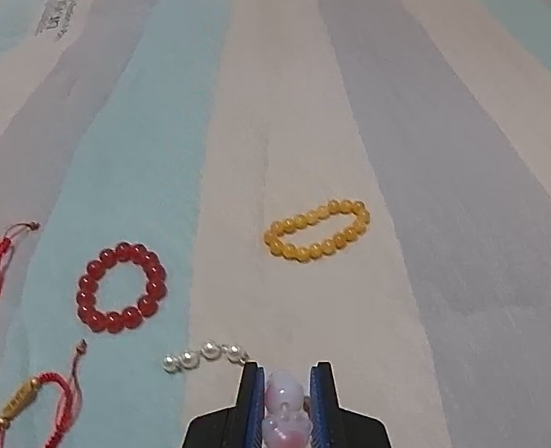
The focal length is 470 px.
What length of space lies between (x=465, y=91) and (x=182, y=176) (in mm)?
324

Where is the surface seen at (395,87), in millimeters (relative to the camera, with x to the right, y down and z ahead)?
(135, -157, 506)

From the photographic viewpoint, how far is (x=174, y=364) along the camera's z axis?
0.893 feet

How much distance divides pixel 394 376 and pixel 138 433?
0.155m

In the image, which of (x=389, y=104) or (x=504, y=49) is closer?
(x=389, y=104)

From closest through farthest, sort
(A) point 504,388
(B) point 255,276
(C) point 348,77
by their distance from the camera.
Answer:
(A) point 504,388, (B) point 255,276, (C) point 348,77

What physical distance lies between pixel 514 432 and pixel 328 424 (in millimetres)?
199

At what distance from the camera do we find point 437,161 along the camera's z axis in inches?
15.67

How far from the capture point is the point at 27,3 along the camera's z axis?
0.915 meters

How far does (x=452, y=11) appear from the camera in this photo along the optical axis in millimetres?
666

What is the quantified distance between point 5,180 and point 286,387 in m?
0.463

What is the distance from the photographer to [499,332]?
0.270 metres

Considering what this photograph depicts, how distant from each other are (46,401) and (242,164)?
10.22 inches

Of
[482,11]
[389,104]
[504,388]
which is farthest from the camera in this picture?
[482,11]

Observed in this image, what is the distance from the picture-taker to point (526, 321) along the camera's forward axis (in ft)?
0.893

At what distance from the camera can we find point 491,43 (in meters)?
0.585

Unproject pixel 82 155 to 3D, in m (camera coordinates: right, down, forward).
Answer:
(-0.206, -0.076, 0.471)

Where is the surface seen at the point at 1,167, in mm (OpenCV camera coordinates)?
(-320, -72, 481)

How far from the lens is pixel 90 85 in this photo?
599mm

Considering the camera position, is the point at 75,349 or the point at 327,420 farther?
the point at 75,349

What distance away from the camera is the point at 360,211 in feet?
1.152

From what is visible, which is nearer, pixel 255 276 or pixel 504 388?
pixel 504 388

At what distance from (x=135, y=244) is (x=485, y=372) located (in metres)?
0.260
